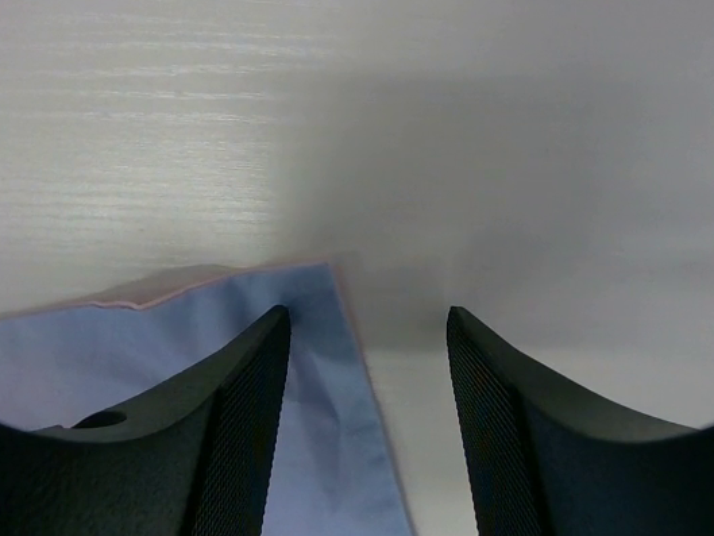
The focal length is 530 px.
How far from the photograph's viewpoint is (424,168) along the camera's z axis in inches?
5.44

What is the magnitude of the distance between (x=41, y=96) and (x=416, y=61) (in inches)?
3.79

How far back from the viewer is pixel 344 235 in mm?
144

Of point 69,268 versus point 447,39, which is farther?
point 69,268

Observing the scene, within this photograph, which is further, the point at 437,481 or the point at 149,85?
the point at 437,481

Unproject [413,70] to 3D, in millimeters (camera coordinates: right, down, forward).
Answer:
(14, -50, 132)

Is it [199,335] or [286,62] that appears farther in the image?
[199,335]

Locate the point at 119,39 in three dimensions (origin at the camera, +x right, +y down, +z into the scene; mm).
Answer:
(-59, -57, 132)

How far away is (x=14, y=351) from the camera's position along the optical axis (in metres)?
0.157

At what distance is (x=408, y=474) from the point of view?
164 mm

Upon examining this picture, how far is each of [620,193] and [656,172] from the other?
0.011m

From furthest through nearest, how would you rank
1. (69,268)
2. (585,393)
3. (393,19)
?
(69,268) > (393,19) > (585,393)

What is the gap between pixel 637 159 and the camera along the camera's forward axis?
0.135 meters

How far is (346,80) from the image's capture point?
0.436ft

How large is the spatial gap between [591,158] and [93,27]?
0.131 metres

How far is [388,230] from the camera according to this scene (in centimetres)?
14.3

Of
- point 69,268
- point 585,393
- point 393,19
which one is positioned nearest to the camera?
point 585,393

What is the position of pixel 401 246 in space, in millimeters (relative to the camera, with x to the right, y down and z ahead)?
(12, -6, 144)

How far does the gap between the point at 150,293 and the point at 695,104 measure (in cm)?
15.4

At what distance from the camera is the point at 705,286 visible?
14.4 cm

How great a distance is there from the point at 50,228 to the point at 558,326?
143mm

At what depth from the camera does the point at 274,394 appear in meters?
0.128

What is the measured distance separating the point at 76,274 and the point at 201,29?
75 millimetres
